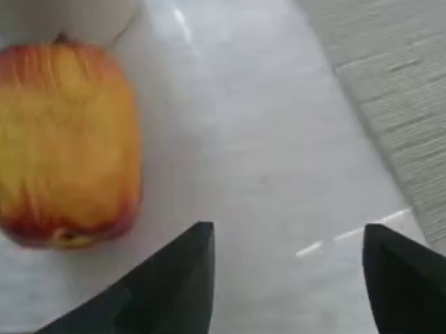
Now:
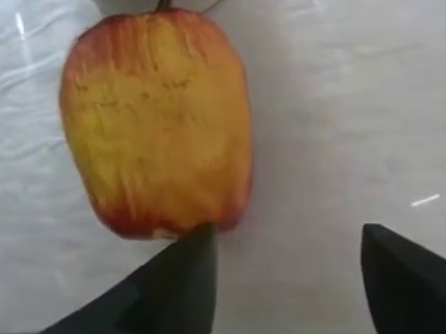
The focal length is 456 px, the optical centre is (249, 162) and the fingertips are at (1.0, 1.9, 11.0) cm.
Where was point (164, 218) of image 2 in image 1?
[66, 219]
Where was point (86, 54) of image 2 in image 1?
out of view
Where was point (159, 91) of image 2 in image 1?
[61, 106]
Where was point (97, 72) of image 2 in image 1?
[3, 89]
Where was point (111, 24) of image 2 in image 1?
[16, 50]
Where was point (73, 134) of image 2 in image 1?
out of view
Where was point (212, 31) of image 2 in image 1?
[108, 60]
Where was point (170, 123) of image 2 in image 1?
[72, 134]
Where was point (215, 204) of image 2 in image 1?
[113, 207]
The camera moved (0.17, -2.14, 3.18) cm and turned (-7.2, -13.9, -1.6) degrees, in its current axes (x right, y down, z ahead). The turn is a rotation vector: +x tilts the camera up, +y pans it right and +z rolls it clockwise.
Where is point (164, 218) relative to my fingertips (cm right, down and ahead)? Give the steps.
Same point in image 1: (66, 219)
Lens distortion: small
Without the rotation = (66, 219) rotated by (7.2, 13.9, 1.6) degrees = (185, 156)
Parallax in y = 156 - 218 = -62 px
Pixels from centre = 156 - 162 = -6 px
Depth = (focal length · move down - pixels from centre · move ahead) / parallax = (456 · (-2.14) - (-6) · 3.18) / (-62) = (-975.84 - (-19.08)) / (-62) = -956.76 / (-62) = 15.4 cm
Right of the camera = (x - centre x) · depth / focal length = (164 - 249) · 15.4 / 456 = -2.9 cm
Down from the camera = (y - centre y) · depth / focal length = (218 - 162) · 15.4 / 456 = 1.9 cm
Offset = (right, down, depth) - fingertips = (-2.9, 1.9, 15.4) - (1.0, 1.9, 11.0) = (-3.9, 0.0, 4.4) cm
Between the fingers? no
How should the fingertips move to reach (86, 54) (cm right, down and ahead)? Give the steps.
Same point in image 1: out of view, so can't triangulate
Estimated depth ≈ 15.5 cm
Right of the camera = (x - centre x) · depth / focal length = (86 - 249) · 15.5 / 456 = -5.5 cm
Down from the camera = (y - centre y) · depth / focal length = (54 - 162) · 15.5 / 456 = -3.7 cm
Offset = (right, down, depth) - fingertips = (-5.5, -3.7, 15.5) - (1.0, 1.9, 11.0) = (-6.5, -5.6, 4.5) cm
Between the fingers? no
